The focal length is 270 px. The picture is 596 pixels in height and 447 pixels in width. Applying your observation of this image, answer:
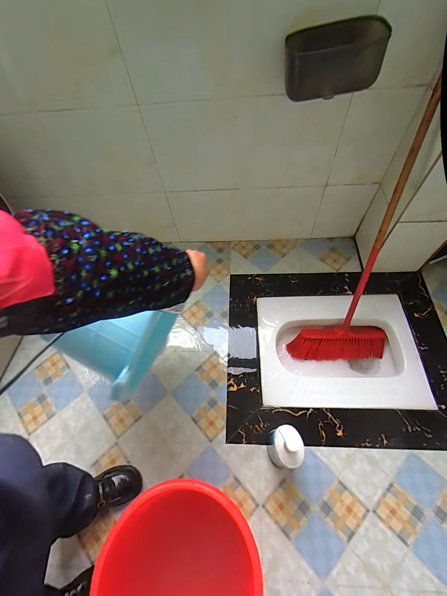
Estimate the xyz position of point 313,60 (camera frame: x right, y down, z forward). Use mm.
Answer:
(190, -500, 568)

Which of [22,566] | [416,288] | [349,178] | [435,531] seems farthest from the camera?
[416,288]

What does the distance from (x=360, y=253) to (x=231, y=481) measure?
96.9 cm

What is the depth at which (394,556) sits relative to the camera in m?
0.682

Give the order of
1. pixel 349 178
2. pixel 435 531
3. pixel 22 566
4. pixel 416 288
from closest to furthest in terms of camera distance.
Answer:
1. pixel 22 566
2. pixel 435 531
3. pixel 349 178
4. pixel 416 288

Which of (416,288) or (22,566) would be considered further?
(416,288)

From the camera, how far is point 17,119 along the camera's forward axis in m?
0.833

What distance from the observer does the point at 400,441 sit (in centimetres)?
80.5

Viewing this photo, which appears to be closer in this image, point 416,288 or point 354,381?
point 354,381

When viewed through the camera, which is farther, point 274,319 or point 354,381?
point 274,319

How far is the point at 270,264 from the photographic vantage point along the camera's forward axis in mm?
1162

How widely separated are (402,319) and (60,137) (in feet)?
4.401

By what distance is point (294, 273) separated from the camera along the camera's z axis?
113.4cm

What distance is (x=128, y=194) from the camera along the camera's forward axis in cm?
104.7

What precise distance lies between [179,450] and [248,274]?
70.0 cm

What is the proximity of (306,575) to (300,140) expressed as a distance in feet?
3.962

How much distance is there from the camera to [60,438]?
875mm

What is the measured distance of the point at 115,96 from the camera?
775mm

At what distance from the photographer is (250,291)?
1.108 metres

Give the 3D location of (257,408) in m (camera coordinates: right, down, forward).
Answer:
(0.112, 0.362, 0.883)

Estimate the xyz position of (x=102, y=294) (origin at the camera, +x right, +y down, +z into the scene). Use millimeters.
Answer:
(-122, -4, 271)

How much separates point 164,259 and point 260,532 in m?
0.794

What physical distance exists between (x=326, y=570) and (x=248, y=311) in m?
0.758
